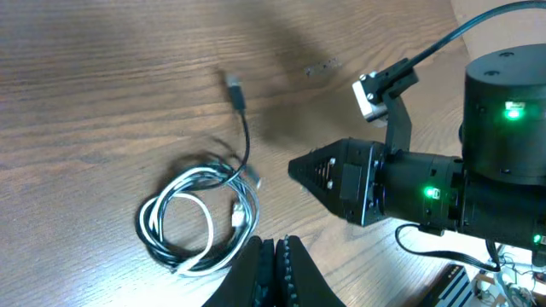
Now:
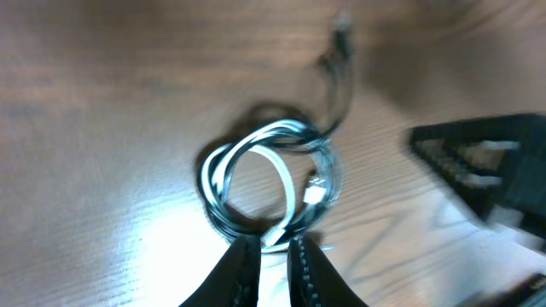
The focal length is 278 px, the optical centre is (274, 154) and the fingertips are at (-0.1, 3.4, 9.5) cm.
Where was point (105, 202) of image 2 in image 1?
[57, 257]
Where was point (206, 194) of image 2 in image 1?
[147, 237]
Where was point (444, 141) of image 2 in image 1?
[305, 166]
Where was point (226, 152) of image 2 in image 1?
[156, 200]
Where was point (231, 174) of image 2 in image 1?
[162, 218]
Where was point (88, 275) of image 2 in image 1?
out of view
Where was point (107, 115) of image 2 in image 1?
[57, 186]
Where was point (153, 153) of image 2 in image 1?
[97, 211]
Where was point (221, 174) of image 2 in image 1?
[155, 219]
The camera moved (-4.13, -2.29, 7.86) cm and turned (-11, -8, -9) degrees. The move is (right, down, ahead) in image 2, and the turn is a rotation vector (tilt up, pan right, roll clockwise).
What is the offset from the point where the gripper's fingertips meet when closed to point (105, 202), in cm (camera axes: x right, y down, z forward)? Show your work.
In image 1: (57, 257)
Lens distortion: small
Corrected for the turn = (57, 257) rotated by (11, 8, 9) degrees = (113, 166)
Disparity in y = 166 - 202 = -36 px
Pixels from centre = 166 - 154 = 12 px
Depth = (focal length * move down - pixels from centre * move ahead) / disparity = (278 * (-2.29) - 12 * 7.86) / (-36) = (-636.62 - 94.32) / (-36) = -730.94 / (-36) = 20.3 cm
Right of the camera ~ -12.5 cm
Down from the camera ~ 3.6 cm
From the fingertips = (right, down, depth) - fingertips = (-12.5, 3.6, 20.3) - (-0.1, 3.4, 9.5) = (-12.4, 0.2, 10.8) cm
Between the fingers? no
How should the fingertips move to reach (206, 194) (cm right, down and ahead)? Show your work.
In image 1: (147, 237)
Lens distortion: small
Corrected for the turn = (147, 237) rotated by (11, 8, 9) degrees = (188, 163)
Disparity in y = 163 - 194 = -31 px
Pixels from centre = 163 - 154 = 9 px
Depth = (focal length * move down - pixels from centre * move ahead) / disparity = (278 * (-2.29) - 9 * 7.86) / (-31) = (-636.62 - 70.74) / (-31) = -707.36 / (-31) = 22.8 cm
Right of the camera = (x - centre x) * depth / focal length = (206 - 274) * 22.8 / 278 = -5.6 cm
Down from the camera = (y - centre y) * depth / focal length = (194 - 154) * 22.8 / 278 = 3.3 cm
From the fingertips = (right, down, depth) - fingertips = (-5.6, 3.3, 22.8) - (-0.1, 3.4, 9.5) = (-5.5, -0.1, 13.3) cm
Between the fingers? no
